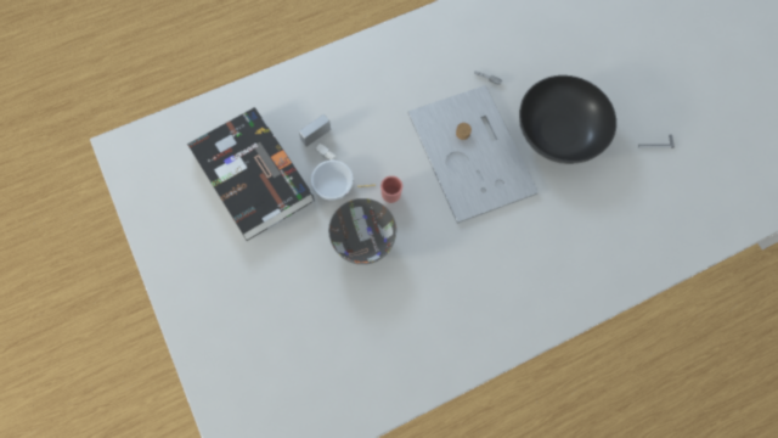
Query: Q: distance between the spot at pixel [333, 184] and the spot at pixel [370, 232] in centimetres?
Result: 10
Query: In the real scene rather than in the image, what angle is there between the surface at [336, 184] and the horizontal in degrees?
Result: 0
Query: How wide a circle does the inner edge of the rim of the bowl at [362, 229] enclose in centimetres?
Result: 10
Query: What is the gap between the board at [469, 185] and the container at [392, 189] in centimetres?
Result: 6
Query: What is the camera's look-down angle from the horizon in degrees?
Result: 70
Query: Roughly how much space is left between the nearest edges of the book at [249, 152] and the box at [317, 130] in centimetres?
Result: 4
